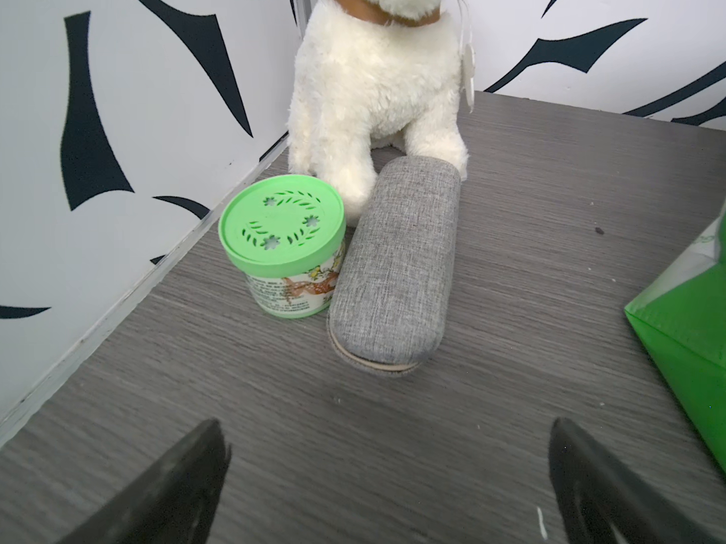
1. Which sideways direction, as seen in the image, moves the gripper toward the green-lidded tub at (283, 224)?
left
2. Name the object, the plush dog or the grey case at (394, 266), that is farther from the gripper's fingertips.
plush dog
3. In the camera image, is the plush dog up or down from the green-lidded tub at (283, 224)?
up
